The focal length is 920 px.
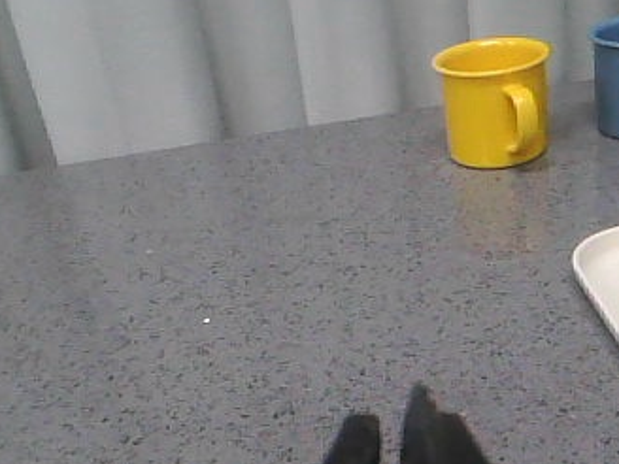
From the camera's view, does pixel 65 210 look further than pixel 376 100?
No

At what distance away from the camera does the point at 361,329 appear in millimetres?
455

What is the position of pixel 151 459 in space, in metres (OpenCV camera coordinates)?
(-0.065, 0.095, 0.392)

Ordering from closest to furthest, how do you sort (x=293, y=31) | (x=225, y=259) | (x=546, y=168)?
(x=225, y=259)
(x=546, y=168)
(x=293, y=31)

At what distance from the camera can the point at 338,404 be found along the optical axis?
400 millimetres

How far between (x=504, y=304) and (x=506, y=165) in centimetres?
17.6

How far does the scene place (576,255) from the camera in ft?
1.494

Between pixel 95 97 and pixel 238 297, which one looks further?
pixel 95 97

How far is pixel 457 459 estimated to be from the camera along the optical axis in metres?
0.102

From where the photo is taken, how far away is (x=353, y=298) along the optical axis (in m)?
0.484

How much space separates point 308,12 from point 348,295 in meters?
0.297

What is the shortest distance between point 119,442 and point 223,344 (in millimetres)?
79

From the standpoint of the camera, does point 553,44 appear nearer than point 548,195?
No

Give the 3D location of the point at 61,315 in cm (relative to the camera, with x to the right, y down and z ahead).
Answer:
(-13.5, 4.6, 52.5)

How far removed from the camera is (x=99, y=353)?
479 mm

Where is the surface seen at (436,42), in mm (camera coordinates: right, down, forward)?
(101, -150, 731)

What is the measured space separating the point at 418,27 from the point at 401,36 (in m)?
0.015

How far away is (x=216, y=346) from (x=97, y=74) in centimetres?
33.3

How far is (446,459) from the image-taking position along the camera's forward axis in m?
0.102

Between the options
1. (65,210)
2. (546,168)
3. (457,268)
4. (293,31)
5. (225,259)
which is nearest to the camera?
(457,268)

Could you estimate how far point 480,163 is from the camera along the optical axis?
1.994 feet

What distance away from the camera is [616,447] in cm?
34.1

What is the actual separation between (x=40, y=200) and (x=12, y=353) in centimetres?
21.8
